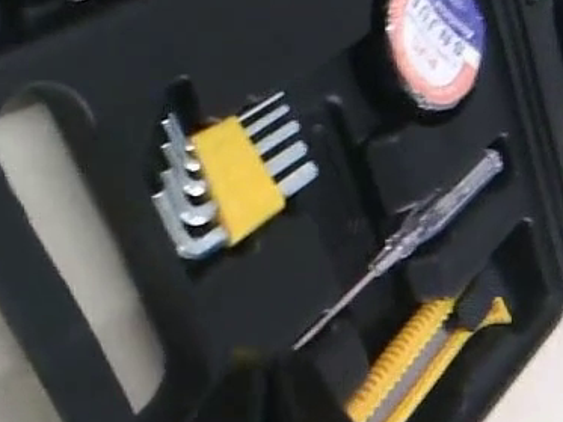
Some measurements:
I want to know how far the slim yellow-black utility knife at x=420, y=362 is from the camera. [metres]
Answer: Approximately 0.283 metres
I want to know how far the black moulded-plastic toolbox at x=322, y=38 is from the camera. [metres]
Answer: Approximately 0.234 metres
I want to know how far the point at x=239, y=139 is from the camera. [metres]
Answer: Approximately 0.215 metres
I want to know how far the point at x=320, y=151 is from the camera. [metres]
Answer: Approximately 0.254 metres
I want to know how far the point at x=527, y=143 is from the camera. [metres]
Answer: Approximately 0.311 metres
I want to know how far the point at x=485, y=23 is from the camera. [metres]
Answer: Approximately 0.287 metres
